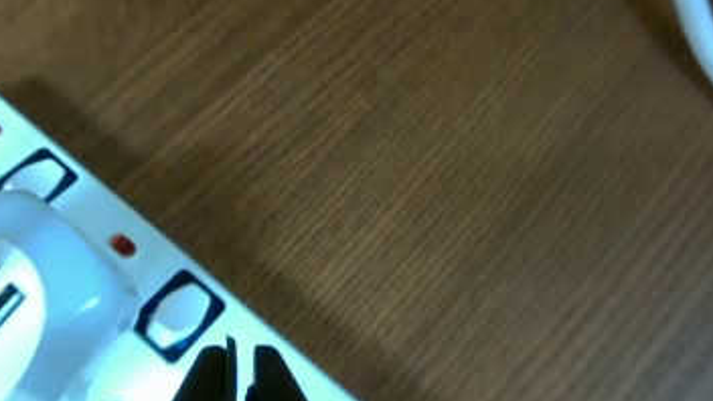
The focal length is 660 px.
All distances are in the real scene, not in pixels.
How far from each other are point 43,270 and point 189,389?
6.6 cm

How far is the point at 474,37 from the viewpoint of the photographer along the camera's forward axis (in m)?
0.212

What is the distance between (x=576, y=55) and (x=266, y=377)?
0.165 m

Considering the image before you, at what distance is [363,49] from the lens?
20.9cm

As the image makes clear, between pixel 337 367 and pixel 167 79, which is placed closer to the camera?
pixel 337 367

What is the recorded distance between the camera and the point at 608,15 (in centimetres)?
21.6

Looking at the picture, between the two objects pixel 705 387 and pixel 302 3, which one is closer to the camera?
pixel 705 387

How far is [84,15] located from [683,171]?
0.624ft

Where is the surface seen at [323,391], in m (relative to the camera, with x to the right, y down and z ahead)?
(-0.009, 0.045, 0.162)

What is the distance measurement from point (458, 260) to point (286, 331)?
5.1 centimetres

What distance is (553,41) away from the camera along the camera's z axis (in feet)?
0.698

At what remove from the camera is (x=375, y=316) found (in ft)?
0.612

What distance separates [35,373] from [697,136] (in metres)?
0.187

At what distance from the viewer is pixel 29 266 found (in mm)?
126

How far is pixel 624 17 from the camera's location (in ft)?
0.711

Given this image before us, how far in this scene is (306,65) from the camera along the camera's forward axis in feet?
0.677

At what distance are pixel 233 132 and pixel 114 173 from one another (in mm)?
39

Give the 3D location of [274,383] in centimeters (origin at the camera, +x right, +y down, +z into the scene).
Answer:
(-1.0, 2.2, 8.0)

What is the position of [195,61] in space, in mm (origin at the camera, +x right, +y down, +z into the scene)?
(-52, -45, 204)

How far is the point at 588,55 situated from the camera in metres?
0.212

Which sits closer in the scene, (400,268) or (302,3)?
(400,268)
